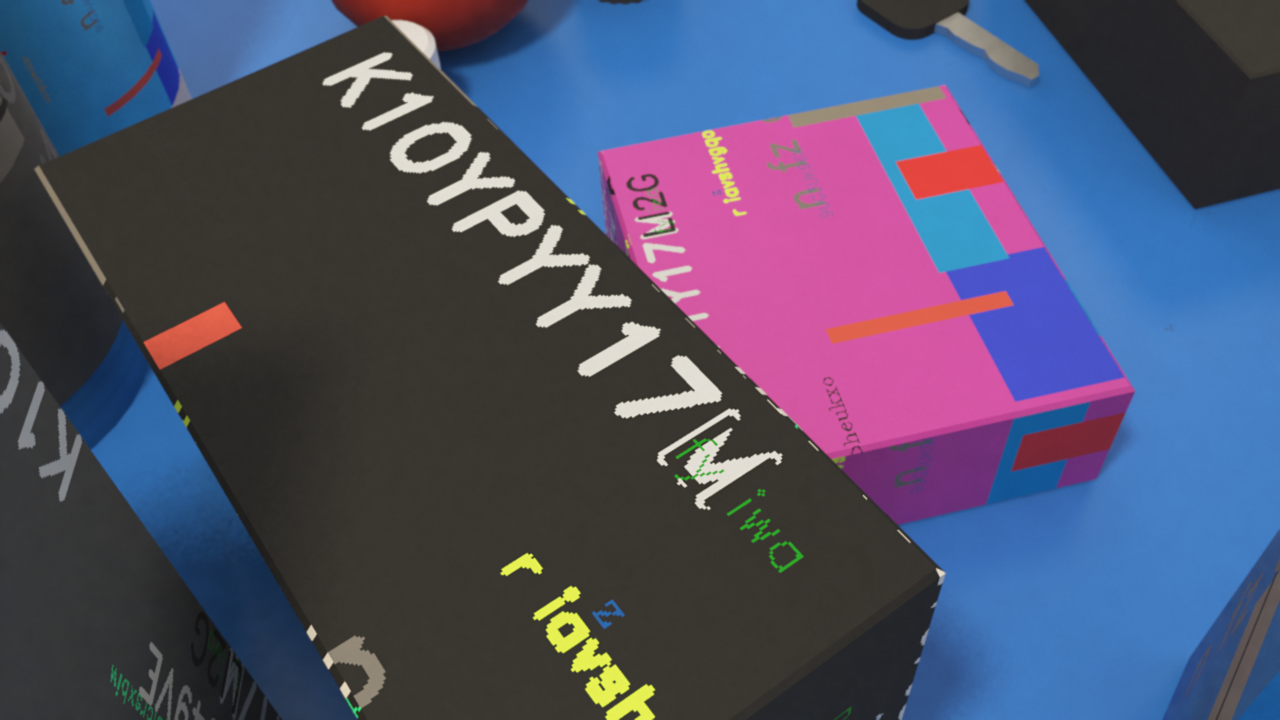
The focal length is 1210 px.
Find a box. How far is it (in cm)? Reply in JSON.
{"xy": [879, 296], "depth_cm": 22.3}
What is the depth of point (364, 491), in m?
0.145
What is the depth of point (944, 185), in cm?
24.1
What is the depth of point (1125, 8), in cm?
28.0
